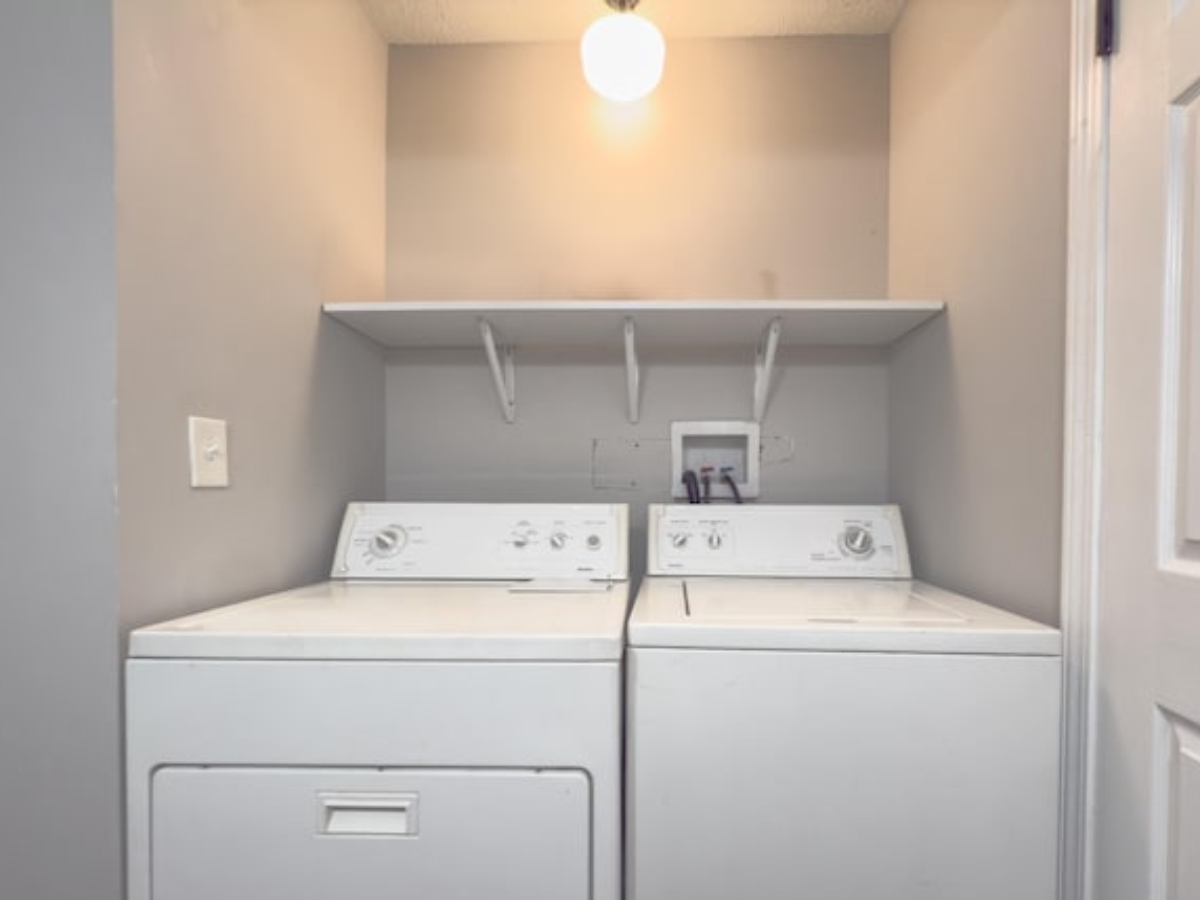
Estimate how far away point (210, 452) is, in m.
1.099
